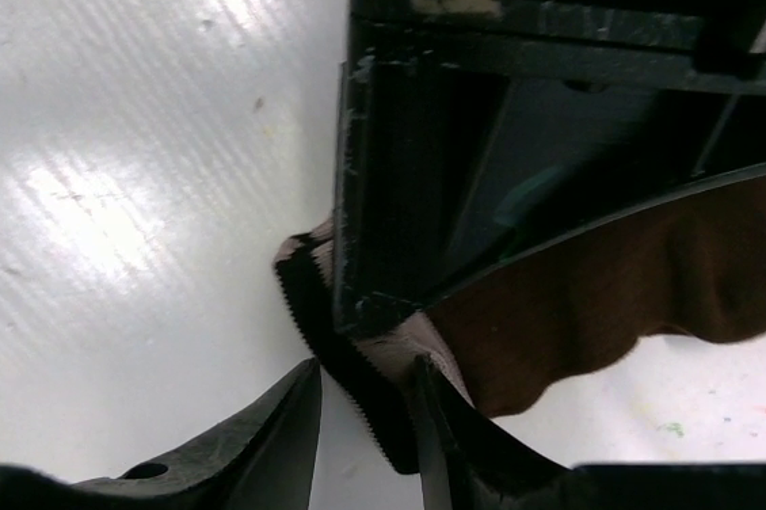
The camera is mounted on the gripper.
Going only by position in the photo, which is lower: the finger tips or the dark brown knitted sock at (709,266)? the finger tips
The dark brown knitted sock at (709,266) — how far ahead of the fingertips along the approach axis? 3.5 cm
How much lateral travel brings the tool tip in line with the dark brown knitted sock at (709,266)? right 10.6 cm
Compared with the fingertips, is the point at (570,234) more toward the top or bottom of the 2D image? top
